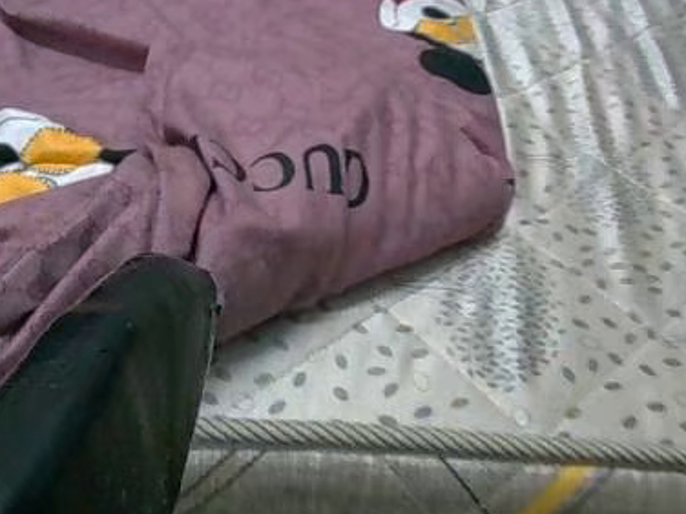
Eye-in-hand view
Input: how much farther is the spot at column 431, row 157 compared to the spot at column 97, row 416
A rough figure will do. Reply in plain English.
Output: The difference in camera distance, the spot at column 431, row 157 minus the spot at column 97, row 416, is 306 mm.
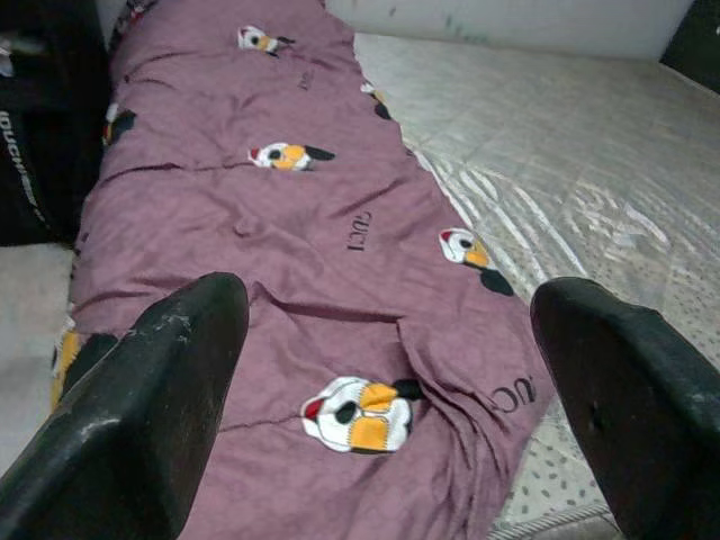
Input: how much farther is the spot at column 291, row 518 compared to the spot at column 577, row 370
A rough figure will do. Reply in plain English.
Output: The difference in camera distance, the spot at column 291, row 518 minus the spot at column 577, row 370, is 264 mm.
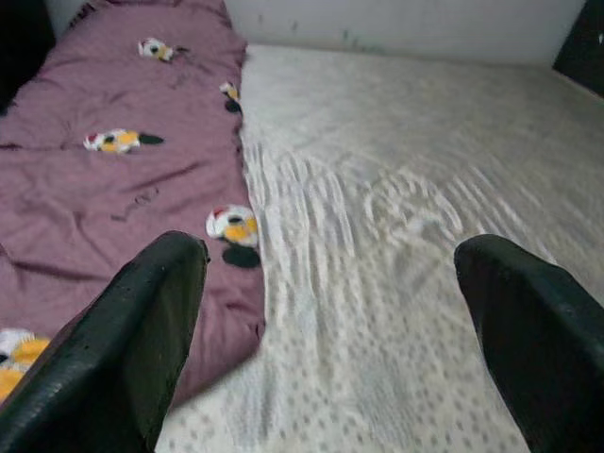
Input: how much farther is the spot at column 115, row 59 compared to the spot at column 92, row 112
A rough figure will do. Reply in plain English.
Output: The difference in camera distance, the spot at column 115, row 59 minus the spot at column 92, row 112, is 189 mm.
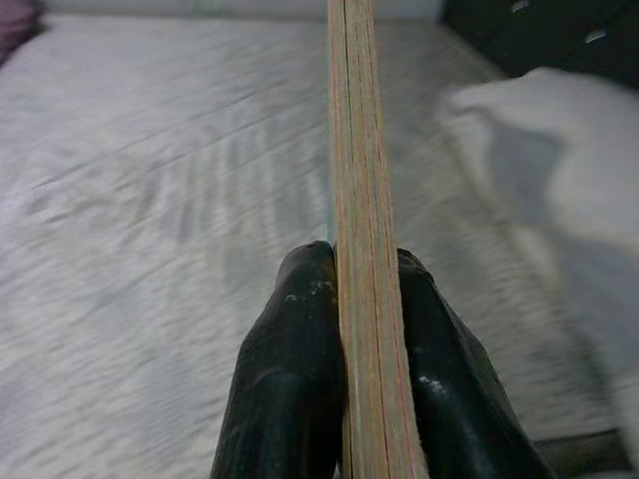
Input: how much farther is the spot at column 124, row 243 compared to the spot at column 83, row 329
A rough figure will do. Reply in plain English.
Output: The difference in camera distance, the spot at column 124, row 243 minus the spot at column 83, row 329, is 100 mm.
